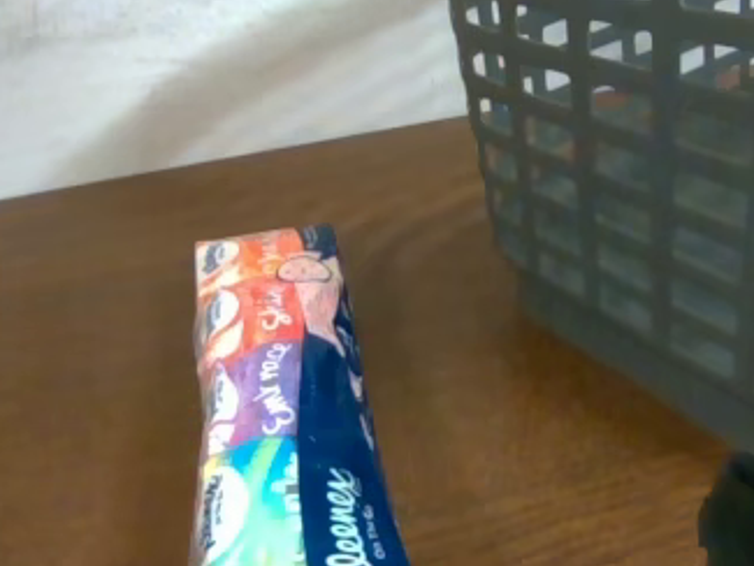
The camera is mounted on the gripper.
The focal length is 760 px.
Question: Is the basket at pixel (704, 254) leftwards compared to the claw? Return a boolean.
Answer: false

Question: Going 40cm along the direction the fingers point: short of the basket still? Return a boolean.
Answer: false

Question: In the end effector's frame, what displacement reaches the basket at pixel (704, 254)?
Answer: right 13.5cm, then down 5.6cm, then forward 17.4cm

